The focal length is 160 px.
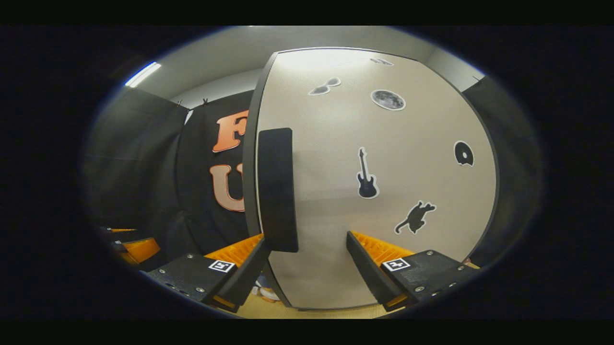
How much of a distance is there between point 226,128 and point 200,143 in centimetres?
19.5

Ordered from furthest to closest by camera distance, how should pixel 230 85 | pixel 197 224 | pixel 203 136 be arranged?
pixel 230 85
pixel 203 136
pixel 197 224

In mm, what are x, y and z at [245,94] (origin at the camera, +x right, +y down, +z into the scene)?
(-432, -642, 847)

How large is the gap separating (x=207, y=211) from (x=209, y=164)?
312mm

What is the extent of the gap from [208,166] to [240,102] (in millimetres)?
515

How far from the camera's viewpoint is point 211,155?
2.508ft

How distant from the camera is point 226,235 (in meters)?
0.716

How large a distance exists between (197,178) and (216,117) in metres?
0.467

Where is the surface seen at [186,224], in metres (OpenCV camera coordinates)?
(-0.699, 0.311, 0.629)

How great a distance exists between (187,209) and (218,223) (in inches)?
8.41

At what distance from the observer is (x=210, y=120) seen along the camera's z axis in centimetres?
79.6

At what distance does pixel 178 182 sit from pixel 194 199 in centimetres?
16.2

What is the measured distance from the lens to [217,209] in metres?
0.739

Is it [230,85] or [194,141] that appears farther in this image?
[230,85]

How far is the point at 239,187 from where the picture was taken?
0.779 meters

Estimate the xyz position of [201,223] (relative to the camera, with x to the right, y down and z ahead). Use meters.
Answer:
(-0.597, 0.298, 0.658)

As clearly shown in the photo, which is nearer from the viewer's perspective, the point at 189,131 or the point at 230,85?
the point at 189,131

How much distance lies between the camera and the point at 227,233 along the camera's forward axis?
2.397 feet

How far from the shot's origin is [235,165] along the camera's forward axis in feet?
2.572

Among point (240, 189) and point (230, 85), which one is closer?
point (240, 189)

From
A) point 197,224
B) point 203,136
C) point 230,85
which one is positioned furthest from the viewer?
point 230,85

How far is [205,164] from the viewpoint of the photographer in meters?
0.742

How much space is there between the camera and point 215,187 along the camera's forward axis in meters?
0.740
